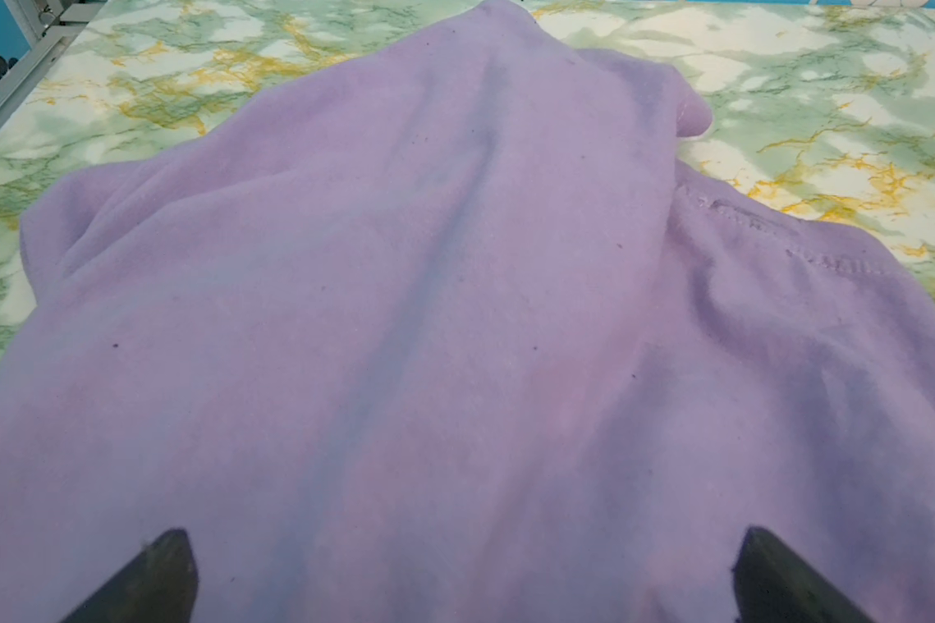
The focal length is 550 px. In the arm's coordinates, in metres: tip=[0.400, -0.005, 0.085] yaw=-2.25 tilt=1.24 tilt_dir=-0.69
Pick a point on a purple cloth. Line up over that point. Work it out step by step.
Purple cloth: at (414, 339)
Spot straight below the gripper: (450, 605)
Offset right in the picture ~ -0.011 m
Offset up in the picture ~ 0.061 m
Picture right, in the arm's axes = (cos(yaw), sin(yaw)) = (cos(-2.25), sin(-2.25)) = (-0.628, -0.778)
Picture up, in the arm's axes = (-sin(yaw), cos(yaw)) = (0.778, -0.628)
Move = offset right * picture right + offset up * picture up = -0.011 * (-0.628, -0.778) + 0.061 * (0.778, -0.628) = (0.054, -0.030) m
Target = tip + move = (0.400, -0.005) + (0.054, -0.030) = (0.454, -0.035) m
Distance to move = sqrt(0.054**2 + (-0.030)**2) = 0.062 m
Lined up before moving (within 0.02 m)? 0.062 >= 0.02, so no
